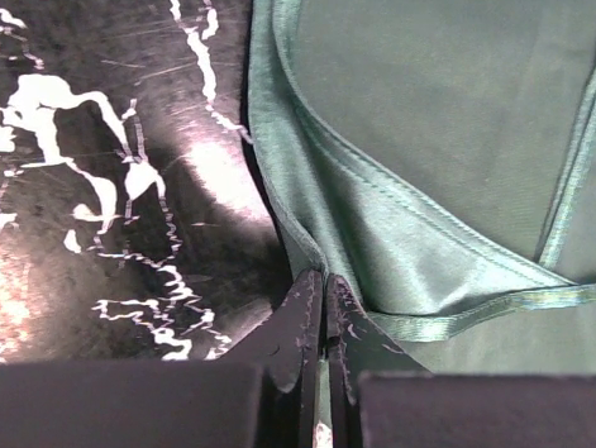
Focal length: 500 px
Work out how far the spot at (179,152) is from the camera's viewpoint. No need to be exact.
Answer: 14 centimetres
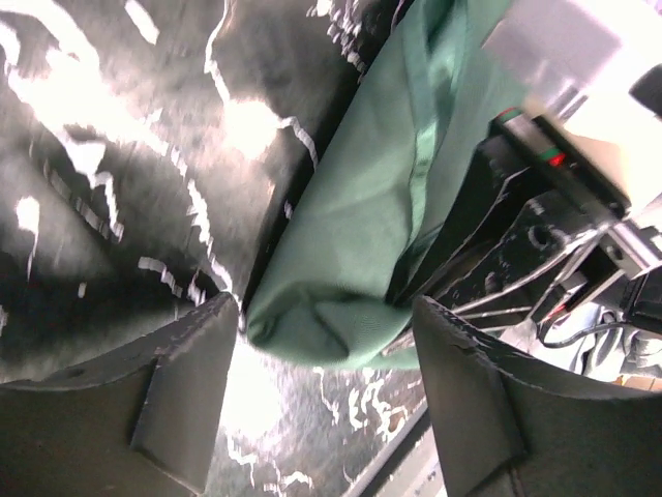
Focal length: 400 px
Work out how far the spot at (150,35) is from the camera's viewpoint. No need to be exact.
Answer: 11 centimetres
